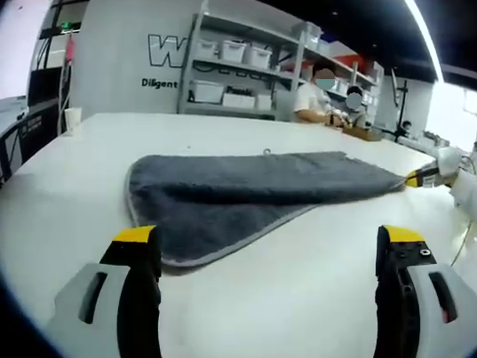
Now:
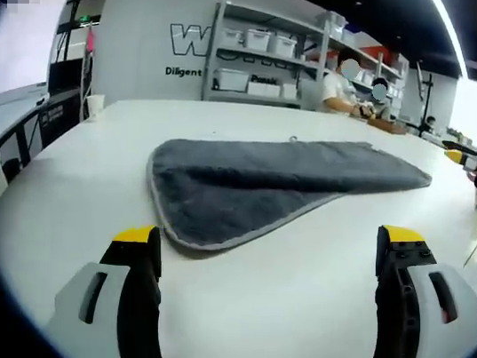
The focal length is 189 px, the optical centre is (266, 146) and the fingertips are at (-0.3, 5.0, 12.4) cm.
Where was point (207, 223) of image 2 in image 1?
[184, 240]
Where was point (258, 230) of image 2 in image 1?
[233, 245]
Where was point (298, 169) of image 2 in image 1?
[272, 182]
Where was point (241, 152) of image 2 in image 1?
[215, 167]
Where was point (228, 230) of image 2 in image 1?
[205, 246]
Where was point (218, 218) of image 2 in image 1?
[196, 235]
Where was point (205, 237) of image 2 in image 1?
[183, 254]
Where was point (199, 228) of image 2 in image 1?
[177, 245]
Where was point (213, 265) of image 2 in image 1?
[194, 279]
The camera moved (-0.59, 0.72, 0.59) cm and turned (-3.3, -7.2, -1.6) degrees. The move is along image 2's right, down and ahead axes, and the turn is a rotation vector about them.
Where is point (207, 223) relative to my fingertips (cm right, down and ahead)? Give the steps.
Same point in image 1: (184, 240)
Lens distortion: too large to triangulate
Depth ≈ 18.5 cm
Right of the camera ≈ -6.4 cm
Down from the camera ≈ 8.3 cm
From the fingertips = (right, down, depth) - fingertips = (-6.4, 8.3, 18.5) - (-0.3, 5.0, 12.4) = (-6.1, 3.3, 6.1) cm
Is that point where the fingertips would close? no
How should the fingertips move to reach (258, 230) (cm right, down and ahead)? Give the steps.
Same point in image 1: (233, 245)
Lens distortion: too large to triangulate
Depth ≈ 19.4 cm
Right of the camera ≈ -1.0 cm
Down from the camera ≈ 9.3 cm
From the fingertips = (right, down, depth) - fingertips = (-1.0, 9.3, 19.4) - (-0.3, 5.0, 12.4) = (-0.7, 4.3, 7.0) cm
Is that point where the fingertips would close? no
